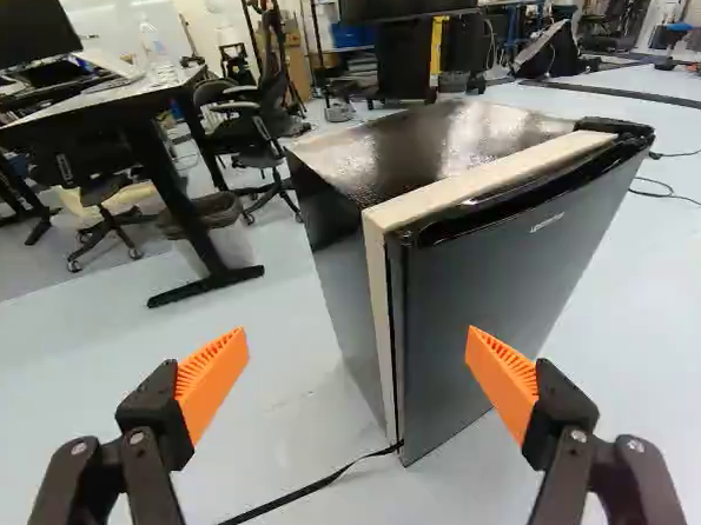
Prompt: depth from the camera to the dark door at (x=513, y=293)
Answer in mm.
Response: Roughly 450 mm.

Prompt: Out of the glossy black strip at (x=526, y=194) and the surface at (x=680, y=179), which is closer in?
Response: The glossy black strip at (x=526, y=194).

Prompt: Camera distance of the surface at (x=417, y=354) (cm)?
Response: Roughly 41.2 cm.

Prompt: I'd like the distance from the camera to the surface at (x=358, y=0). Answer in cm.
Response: Roughly 284.4 cm.

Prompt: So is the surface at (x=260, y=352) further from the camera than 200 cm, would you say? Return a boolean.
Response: False

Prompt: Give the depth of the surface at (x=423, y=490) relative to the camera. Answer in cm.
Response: Roughly 72.0 cm.

